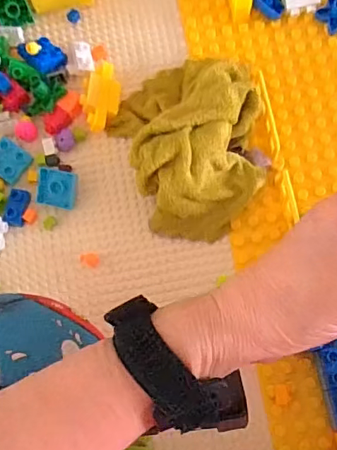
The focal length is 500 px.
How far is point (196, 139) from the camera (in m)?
0.401
